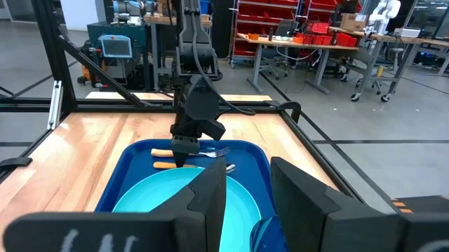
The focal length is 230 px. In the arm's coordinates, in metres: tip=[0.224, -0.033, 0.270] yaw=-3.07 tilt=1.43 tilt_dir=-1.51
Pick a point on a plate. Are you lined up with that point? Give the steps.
Plate: at (158, 187)
Going straight down, the gripper lands: below the image
Error right in the image ≈ -0.125 m
Error up in the image ≈ 0.247 m
Image right, in the arm's axes = (cos(yaw), sin(yaw)) = (cos(-3.07), sin(-3.07)) = (-0.997, -0.072)
Image up, in the arm's axes = (-sin(yaw), cos(yaw)) = (0.072, -0.997)
Move = error right × image right + error up × image up = -0.125 × (-0.997, -0.072) + 0.247 × (0.072, -0.997) = (0.142, -0.237) m
New position = tip + move = (0.224, -0.033) + (0.142, -0.237) = (0.366, -0.270) m
Length of the move = √(0.142² + (-0.237)²) = 0.276 m
Lined up (within 0.02 m)? 0.276 ≥ 0.02, so no
